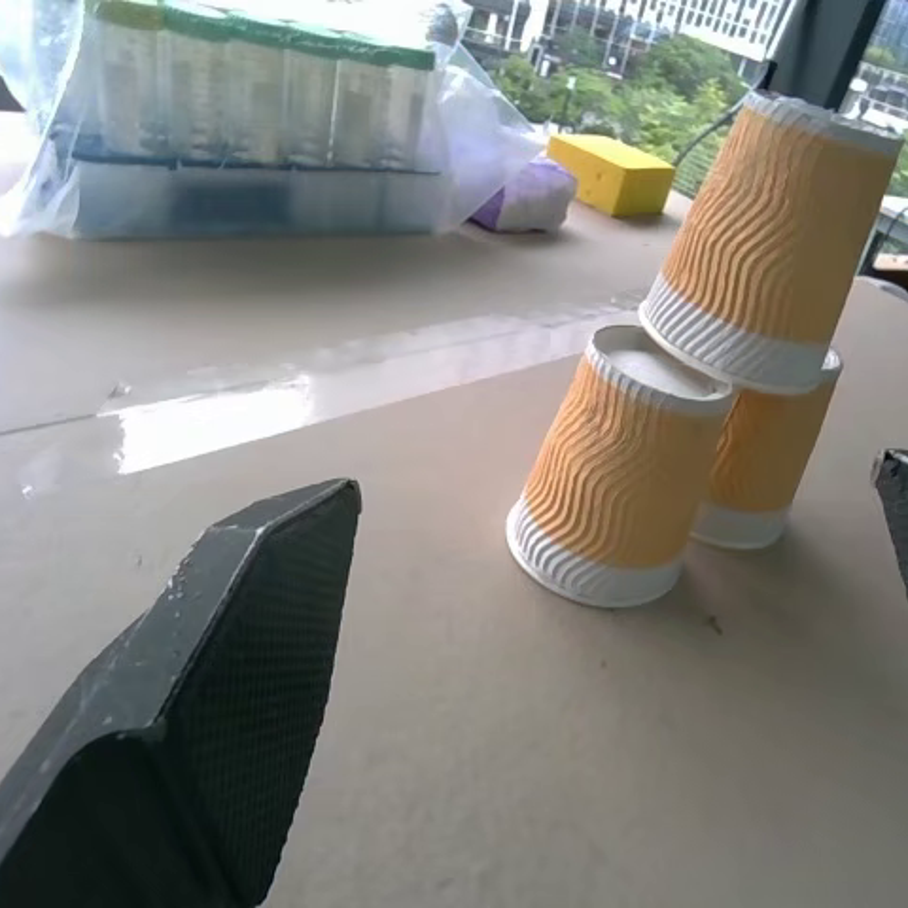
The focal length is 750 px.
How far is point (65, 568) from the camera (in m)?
0.209
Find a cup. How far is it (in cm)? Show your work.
Position in the image: (602, 515)
Opposite edges: (568, 598), (678, 364)
Apparent span = sqrt((678 - 568)^2 + (598 - 364)^2) = 259 px
Physical span ≈ 8.9 cm
Depth = focal length * physical span / apparent span = 750 * 8.9 / 259 = 25.8 cm
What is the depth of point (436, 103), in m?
0.484
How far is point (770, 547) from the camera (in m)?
0.319
